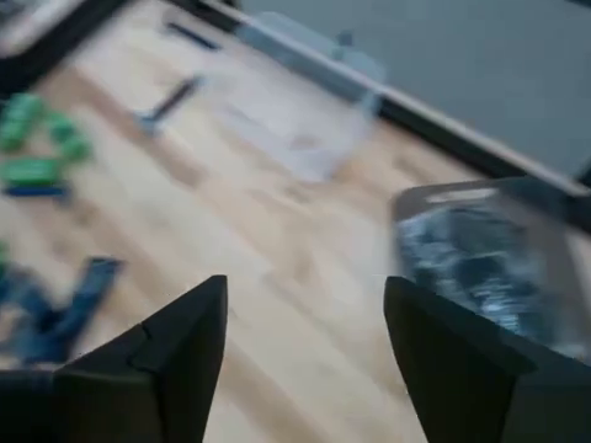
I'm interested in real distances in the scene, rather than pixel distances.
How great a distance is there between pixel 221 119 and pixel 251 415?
0.37 metres

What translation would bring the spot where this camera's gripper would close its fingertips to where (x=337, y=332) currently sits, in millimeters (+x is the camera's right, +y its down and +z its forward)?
(40, 96, 308)

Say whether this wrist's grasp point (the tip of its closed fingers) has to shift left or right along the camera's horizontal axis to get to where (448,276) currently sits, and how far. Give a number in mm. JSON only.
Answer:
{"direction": "right", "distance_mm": 136}

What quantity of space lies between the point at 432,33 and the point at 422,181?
41.16 inches

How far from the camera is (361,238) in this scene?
45.6 centimetres

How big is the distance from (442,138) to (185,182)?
32.1cm

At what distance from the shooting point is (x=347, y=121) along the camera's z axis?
0.52 m

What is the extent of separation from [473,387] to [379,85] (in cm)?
44.6

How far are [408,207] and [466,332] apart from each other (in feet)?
1.08

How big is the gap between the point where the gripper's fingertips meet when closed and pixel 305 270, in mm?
342

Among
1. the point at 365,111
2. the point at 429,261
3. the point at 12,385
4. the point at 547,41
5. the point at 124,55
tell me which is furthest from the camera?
the point at 547,41

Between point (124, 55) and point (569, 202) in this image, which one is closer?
point (569, 202)

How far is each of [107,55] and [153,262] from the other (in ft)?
1.27

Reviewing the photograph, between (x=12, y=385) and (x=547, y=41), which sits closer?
(x=12, y=385)

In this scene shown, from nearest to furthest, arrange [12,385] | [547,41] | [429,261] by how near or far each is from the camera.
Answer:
1. [12,385]
2. [429,261]
3. [547,41]

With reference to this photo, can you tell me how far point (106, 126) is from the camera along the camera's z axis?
1.898ft

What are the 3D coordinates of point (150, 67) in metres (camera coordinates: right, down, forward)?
(-0.228, -0.243, 0.615)

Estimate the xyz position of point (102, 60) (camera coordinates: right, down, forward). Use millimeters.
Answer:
(-318, -265, 639)

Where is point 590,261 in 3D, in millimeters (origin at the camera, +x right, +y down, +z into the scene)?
(292, 40, 414)

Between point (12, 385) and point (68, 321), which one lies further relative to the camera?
point (68, 321)

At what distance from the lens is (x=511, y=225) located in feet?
1.25

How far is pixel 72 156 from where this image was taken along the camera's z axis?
0.55m

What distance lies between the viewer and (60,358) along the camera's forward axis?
42.9 centimetres

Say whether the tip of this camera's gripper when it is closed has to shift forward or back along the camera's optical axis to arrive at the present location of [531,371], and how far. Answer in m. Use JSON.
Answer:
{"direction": "back", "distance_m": 0.049}

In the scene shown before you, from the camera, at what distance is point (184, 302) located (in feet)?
0.28

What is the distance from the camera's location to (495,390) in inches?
2.50

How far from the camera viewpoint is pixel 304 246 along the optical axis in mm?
461
